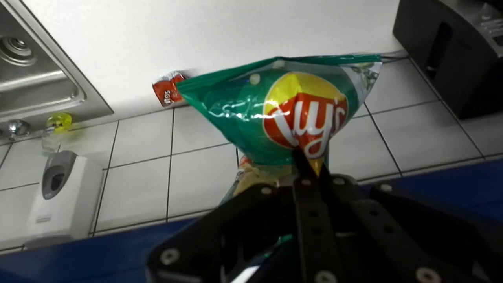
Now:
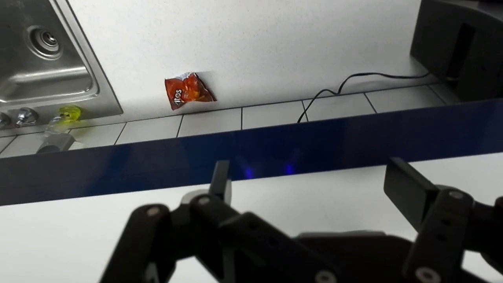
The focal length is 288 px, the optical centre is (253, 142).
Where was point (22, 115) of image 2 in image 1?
[13, 127]
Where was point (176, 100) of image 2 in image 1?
[166, 100]
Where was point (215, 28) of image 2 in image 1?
[195, 27]
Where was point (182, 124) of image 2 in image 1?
[175, 121]
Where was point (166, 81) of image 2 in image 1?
[154, 85]
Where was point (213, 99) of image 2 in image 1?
hidden
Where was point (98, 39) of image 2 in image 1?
[74, 48]
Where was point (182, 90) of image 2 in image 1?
[171, 90]
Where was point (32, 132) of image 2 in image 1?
[26, 139]
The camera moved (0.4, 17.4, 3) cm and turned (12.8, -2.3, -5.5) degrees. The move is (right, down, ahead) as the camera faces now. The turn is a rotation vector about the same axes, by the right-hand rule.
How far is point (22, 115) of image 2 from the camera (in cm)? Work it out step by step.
Same point in image 1: (13, 127)
Lens distortion: small
Corrected for the turn = (13, 127) rotated by (-12.8, 2.3, 5.5) degrees = (30, 169)
Parallax in y = 169 - 115 = 54 px
Pixels from centre = 169 - 142 = 27 px
Depth = (focal length * move down - pixels from centre * move ahead) / parallax = (288 * 17.4 - 27 * 3) / 54 = (5011.2 - 81) / 54 = 4930.2 / 54 = 91.3 cm
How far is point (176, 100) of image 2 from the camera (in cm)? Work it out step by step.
Same point in image 1: (166, 100)
Lens distortion: small
Corrected for the turn = (166, 100) rotated by (-12.8, 2.3, 5.5) degrees = (181, 157)
Parallax in y = 157 - 100 = 57 px
Pixels from centre = 157 - 142 = 15 px
Depth = (focal length * move down - pixels from centre * move ahead) / parallax = (288 * 17.4 - 15 * 3) / 57 = (5011.2 - 45) / 57 = 4966.2 / 57 = 87.1 cm
